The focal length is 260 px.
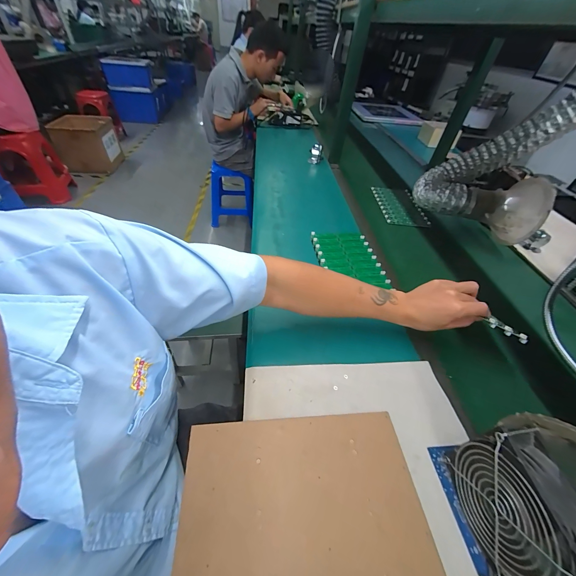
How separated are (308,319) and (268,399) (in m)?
0.16

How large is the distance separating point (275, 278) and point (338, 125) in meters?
1.50

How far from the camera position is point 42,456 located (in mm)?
179

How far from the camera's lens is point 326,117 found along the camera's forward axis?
61.43 inches

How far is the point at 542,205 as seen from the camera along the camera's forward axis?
2.118 feet

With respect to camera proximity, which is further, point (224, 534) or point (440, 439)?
point (440, 439)

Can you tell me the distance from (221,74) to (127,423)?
5.540 ft

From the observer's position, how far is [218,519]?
28.8 centimetres

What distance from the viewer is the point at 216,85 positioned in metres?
1.39

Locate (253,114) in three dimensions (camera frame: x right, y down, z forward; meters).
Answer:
(-0.202, -1.007, 1.517)

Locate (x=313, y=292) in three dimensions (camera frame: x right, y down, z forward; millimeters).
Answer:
(38, 7, 395)

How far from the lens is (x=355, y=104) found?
194.3cm

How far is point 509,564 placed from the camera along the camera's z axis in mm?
254

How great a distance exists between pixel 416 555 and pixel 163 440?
0.33 metres

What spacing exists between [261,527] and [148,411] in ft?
0.59

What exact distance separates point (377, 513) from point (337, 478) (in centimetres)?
5.3

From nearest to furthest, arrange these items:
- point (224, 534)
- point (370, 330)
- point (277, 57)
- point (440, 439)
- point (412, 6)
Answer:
point (224, 534) → point (440, 439) → point (370, 330) → point (412, 6) → point (277, 57)

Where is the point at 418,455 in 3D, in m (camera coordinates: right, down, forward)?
(0.175, 0.226, 0.350)

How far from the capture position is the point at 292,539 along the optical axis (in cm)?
28.2

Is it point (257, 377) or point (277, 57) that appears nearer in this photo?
point (257, 377)

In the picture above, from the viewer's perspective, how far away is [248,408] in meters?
0.38

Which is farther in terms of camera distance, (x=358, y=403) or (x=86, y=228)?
(x=358, y=403)

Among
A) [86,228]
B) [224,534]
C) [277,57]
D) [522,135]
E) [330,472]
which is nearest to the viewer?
[86,228]
